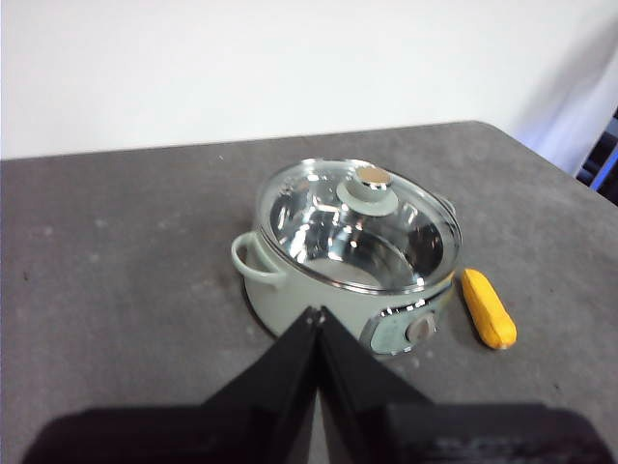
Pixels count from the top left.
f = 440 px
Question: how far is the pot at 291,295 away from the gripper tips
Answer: 31.0 cm.

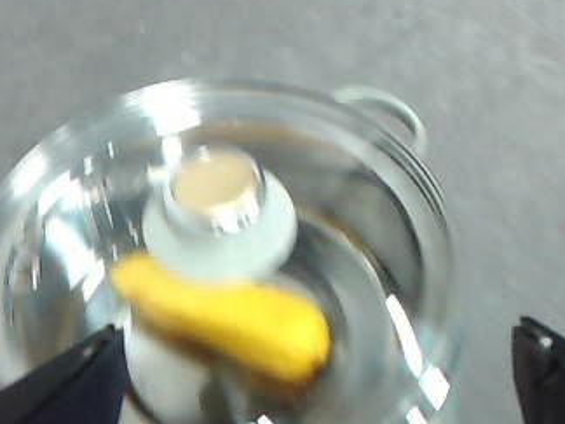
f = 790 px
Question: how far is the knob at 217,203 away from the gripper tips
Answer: 21.5 cm.

